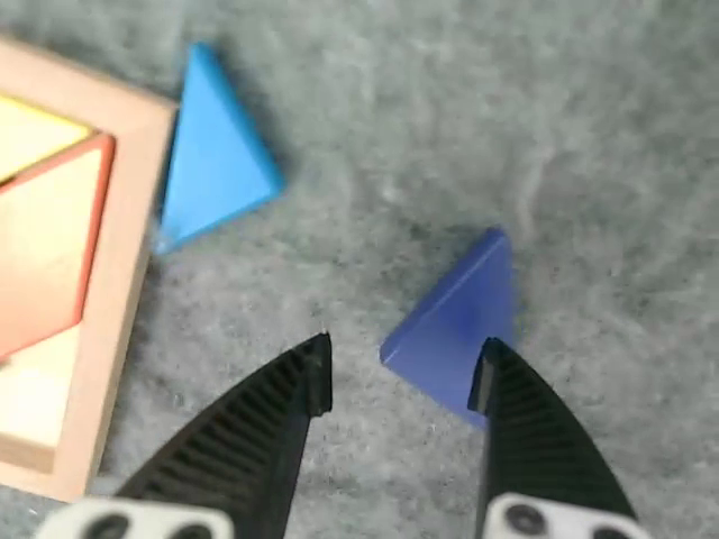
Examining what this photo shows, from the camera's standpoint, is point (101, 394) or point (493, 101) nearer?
point (493, 101)

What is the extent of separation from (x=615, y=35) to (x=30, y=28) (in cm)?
12.2

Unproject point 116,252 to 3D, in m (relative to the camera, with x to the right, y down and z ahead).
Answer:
(-0.054, -0.003, 0.118)

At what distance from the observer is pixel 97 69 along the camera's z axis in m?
0.110

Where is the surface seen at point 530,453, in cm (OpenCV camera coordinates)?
(3.0, 3.2, 8.7)

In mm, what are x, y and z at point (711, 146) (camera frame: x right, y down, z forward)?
(80, -26, 114)

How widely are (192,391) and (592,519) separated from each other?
0.108 metres

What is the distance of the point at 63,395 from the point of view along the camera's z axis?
14.3cm

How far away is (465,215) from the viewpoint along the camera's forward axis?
12.2 cm

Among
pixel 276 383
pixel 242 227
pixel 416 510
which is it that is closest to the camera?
pixel 276 383

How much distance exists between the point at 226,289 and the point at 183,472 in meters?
0.057

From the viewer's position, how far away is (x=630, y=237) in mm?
123

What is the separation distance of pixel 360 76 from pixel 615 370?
0.333 ft

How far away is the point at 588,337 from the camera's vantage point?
0.442ft

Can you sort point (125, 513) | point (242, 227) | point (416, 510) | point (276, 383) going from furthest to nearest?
point (416, 510) > point (242, 227) > point (276, 383) > point (125, 513)

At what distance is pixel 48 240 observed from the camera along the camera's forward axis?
0.378 feet

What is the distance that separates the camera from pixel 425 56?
0.355 ft

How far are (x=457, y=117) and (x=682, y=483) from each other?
0.428ft

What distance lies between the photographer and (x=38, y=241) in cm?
11.5

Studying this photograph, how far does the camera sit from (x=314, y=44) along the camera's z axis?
4.25 inches

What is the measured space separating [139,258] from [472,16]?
90 mm

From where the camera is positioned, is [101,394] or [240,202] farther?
[101,394]

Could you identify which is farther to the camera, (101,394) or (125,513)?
(101,394)
